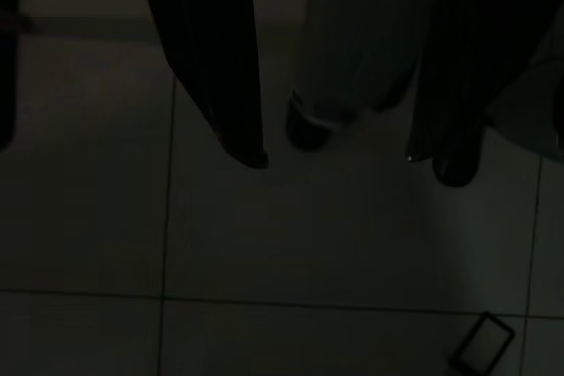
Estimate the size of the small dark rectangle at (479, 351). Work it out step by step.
Actual size ≈ 10.5 cm
Opposite edges: (464, 374), (500, 322)
Size in pixels = sqrt((500 - 464)^2 + (374 - 322)^2) = 63 px
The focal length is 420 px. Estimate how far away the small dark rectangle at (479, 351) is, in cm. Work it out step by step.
Depth = focal length * actual size / size in pixels = 420 * 10.5 / 63 = 70.0 cm
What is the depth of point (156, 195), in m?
0.647
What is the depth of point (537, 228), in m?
0.683
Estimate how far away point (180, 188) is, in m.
0.647
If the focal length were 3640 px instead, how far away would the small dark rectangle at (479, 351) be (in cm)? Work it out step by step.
Depth = focal length * actual size / size in pixels = 3640 * 10.5 / 63 = 606.7 cm
